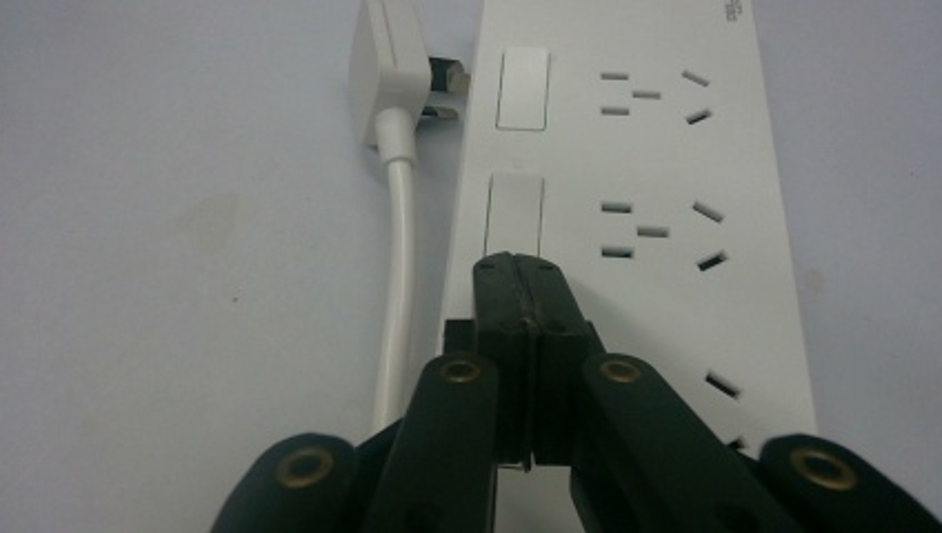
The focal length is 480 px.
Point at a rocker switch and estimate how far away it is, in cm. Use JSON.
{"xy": [514, 218], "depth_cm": 12.5}
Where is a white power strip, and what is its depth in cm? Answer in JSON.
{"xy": [654, 167], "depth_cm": 12.9}
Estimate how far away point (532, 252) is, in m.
0.122
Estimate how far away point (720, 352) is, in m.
0.110
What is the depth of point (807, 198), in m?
0.150
